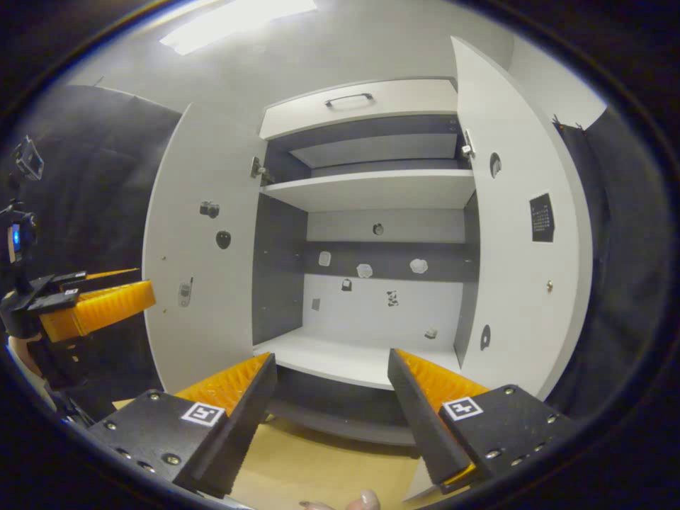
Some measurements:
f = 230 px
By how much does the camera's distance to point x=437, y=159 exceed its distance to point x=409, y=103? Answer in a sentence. Point x=437, y=159 sits 22.9 cm further back.
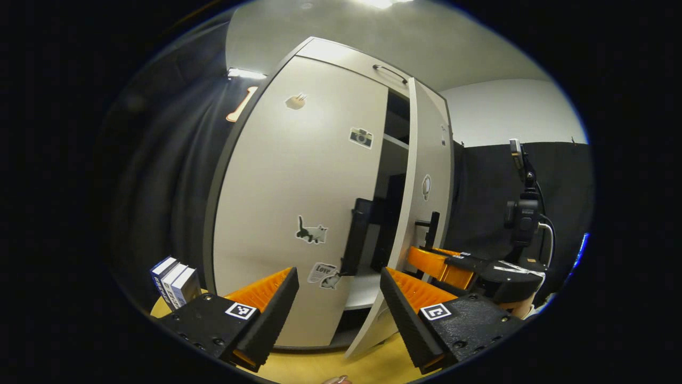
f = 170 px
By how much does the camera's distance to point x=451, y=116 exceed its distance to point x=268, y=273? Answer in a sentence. Point x=451, y=116 sits 115.7 cm further back.
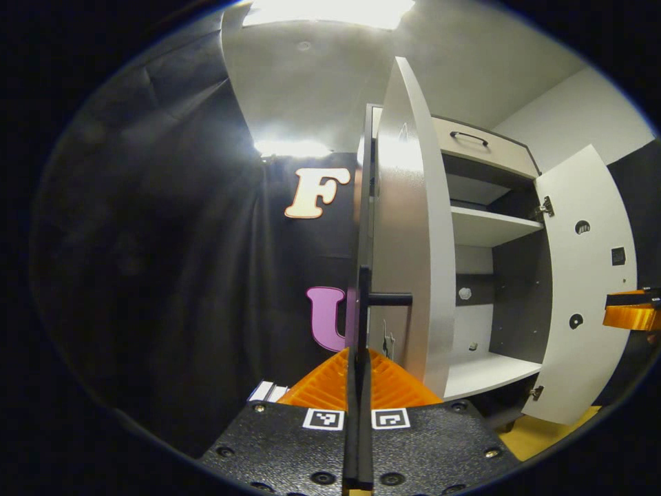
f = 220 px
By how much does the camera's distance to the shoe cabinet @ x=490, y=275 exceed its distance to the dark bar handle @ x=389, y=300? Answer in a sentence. The shoe cabinet @ x=490, y=275 sits 49.3 cm further back.
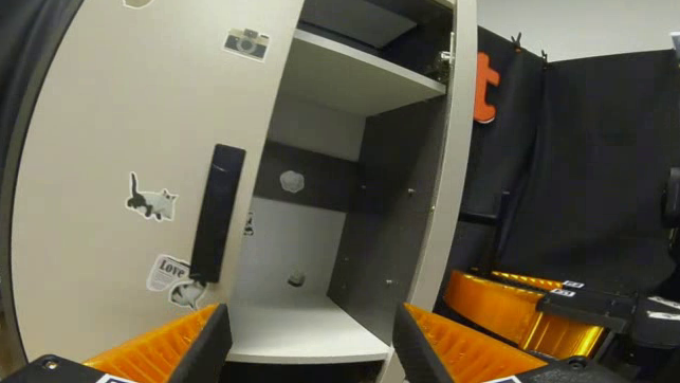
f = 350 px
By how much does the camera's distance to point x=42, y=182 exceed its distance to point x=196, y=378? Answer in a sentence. Point x=42, y=182 sits 14.0 cm further back.
